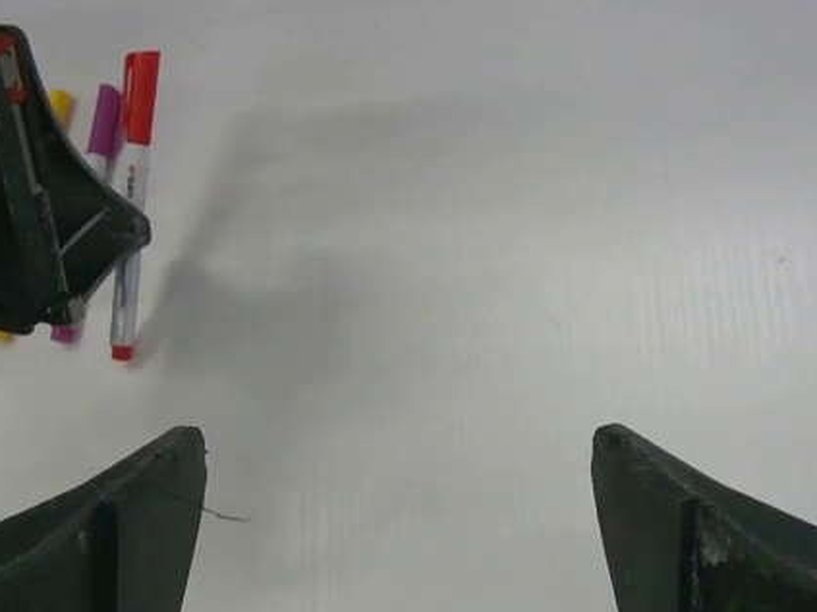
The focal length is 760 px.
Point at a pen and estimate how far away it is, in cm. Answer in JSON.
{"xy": [105, 126], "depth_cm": 39.2}
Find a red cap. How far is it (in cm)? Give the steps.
Location: (143, 62)
Opposite edges: (135, 143), (143, 53)
Apparent span = sqrt((143 - 135)^2 + (143 - 53)^2) = 90 px
Real span: about 4.1 cm
Depth = focal length * real span / apparent span = 760 * 4.1 / 90 = 34.6 cm
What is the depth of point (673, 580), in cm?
10.6
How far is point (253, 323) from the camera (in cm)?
35.4
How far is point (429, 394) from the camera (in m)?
0.328
